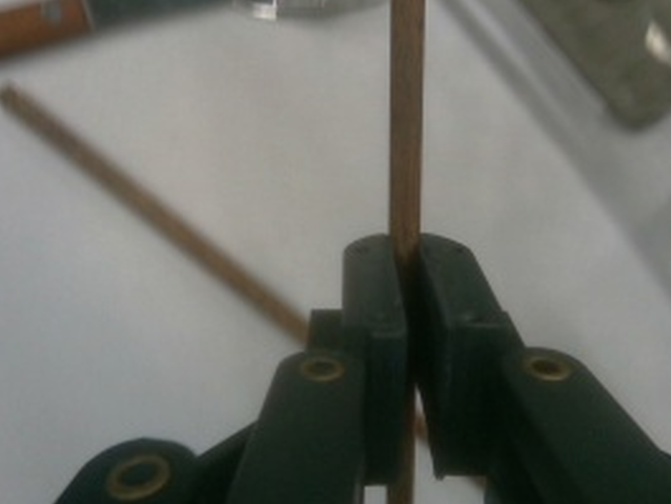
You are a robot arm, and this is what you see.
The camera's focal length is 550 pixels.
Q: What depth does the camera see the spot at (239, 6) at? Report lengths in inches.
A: Estimated at 7.5 inches.
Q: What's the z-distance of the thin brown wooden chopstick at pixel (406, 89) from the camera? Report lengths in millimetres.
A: It's about 79 millimetres away.
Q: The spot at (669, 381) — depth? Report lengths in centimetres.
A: That's 16.7 centimetres.
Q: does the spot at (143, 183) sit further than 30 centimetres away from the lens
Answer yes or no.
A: No.
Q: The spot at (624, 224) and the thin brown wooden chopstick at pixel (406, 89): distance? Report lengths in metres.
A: About 0.132 metres apart.
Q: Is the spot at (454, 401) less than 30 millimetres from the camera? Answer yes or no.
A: No.
